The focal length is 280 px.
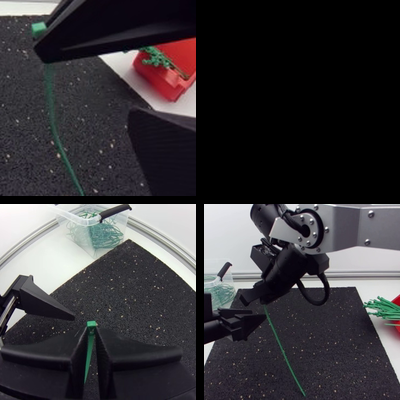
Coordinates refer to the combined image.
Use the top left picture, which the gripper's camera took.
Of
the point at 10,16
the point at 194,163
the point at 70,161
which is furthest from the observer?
the point at 10,16

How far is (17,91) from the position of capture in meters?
0.381

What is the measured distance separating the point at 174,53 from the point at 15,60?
0.485 meters

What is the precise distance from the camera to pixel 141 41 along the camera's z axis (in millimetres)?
112

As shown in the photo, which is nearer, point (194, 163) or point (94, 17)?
point (194, 163)

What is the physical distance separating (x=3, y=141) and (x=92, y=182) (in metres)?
0.118

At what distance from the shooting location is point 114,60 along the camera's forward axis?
62.3cm

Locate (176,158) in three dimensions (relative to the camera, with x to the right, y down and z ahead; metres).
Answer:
(0.024, 0.019, 0.080)

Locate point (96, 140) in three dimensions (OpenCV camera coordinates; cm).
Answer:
(-0.1, 6.0, 39.2)

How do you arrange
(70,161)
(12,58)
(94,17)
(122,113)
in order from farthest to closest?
(122,113) → (12,58) → (70,161) → (94,17)

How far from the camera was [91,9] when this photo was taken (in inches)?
3.95

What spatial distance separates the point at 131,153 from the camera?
0.407m

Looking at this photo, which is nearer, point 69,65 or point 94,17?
point 94,17

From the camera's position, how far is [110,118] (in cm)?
44.5

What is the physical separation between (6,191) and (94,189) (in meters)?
0.108

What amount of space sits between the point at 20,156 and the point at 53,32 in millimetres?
231

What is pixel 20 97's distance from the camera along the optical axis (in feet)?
1.232

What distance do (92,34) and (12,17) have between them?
1.519 feet

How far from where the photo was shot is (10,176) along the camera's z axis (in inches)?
11.03

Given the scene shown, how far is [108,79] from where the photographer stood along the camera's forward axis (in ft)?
1.739

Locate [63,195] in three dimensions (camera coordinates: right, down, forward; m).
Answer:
(-0.035, 0.110, 0.297)

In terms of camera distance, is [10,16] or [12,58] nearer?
[12,58]
